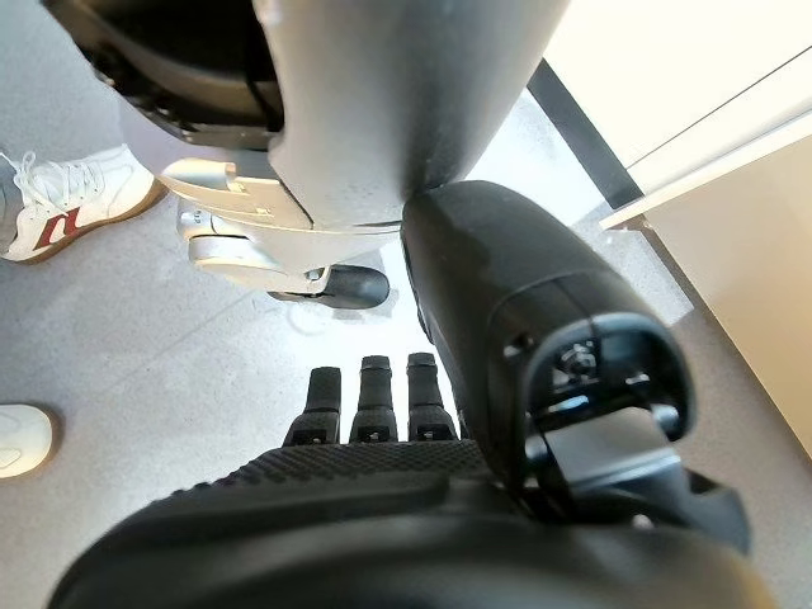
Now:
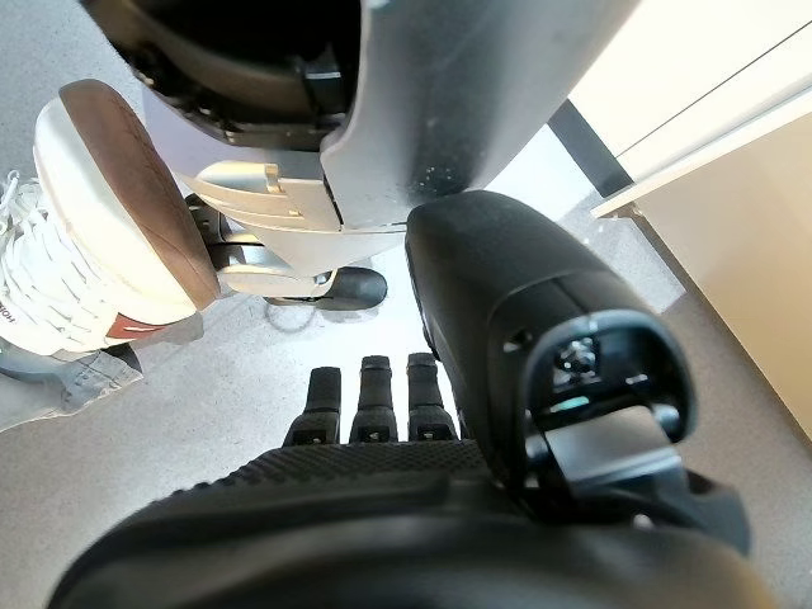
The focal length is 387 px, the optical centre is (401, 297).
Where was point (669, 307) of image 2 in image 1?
[676, 323]
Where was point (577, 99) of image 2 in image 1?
[590, 109]
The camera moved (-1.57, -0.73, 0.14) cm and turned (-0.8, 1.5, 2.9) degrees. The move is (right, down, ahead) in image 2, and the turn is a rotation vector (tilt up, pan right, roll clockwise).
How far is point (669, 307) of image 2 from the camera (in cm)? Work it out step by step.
Same point in image 1: (676, 323)
Lens distortion: small
Without the rotation = (676, 323) rotated by (0.8, -1.5, -2.9) degrees = (662, 304)
Parallax in x = 662 - 669 = -7 px, too small to triangulate
Estimated depth ~ 83.1 cm
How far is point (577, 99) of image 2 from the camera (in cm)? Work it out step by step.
Same point in image 1: (590, 109)
Lens distortion: small
Without the rotation = (590, 109) rotated by (0.8, -1.5, -2.9) degrees = (569, 96)
Parallax in x = 569 - 577 = -8 px, too small to triangulate
Estimated depth ~ 72.0 cm
